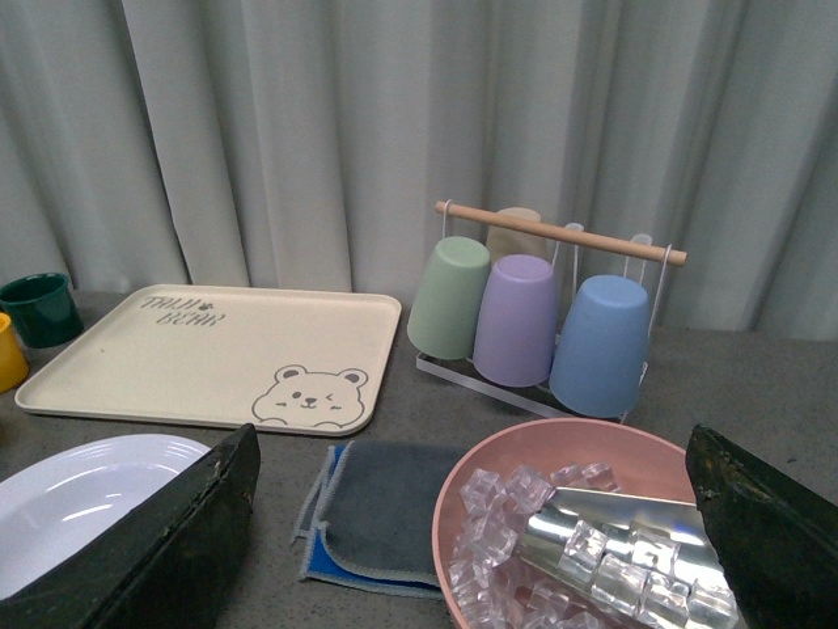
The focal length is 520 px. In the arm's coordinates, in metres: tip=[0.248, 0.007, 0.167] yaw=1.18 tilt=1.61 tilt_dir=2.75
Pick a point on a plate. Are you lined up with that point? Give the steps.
Plate: at (79, 505)
Spot straight below the gripper: below the image
Offset right in the image ~ -0.291 m
Offset up in the image ~ 0.220 m
Image right, in the arm's axes = (cos(yaw), sin(yaw)) = (cos(1.18), sin(1.18)) = (0.381, 0.925)
Image up, in the arm's axes = (-sin(yaw), cos(yaw)) = (-0.925, 0.381)
Move = offset right * image right + offset up * image up = -0.291 * (0.381, 0.925) + 0.220 * (-0.925, 0.381) = (-0.314, -0.185) m
Goal = tip + move = (0.248, 0.007) + (-0.314, -0.185) = (-0.066, -0.178) m
Length of the move = sqrt((-0.314)**2 + (-0.185)**2) = 0.364 m
Lined up (within 0.02 m)? 0.364 >= 0.02, so no
